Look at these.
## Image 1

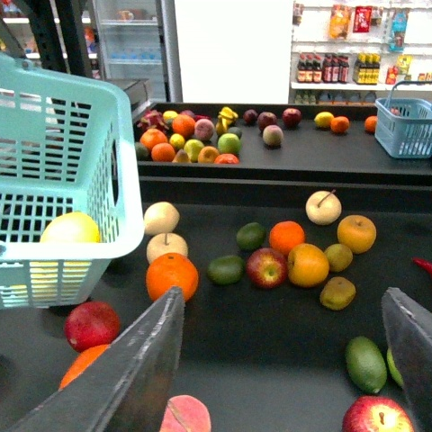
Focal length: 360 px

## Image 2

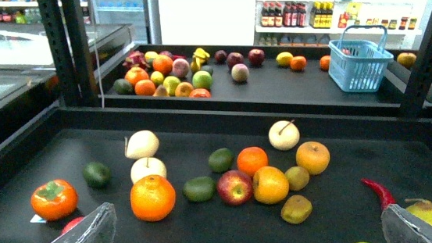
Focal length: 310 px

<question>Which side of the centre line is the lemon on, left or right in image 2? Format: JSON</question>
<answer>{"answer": "right"}</answer>
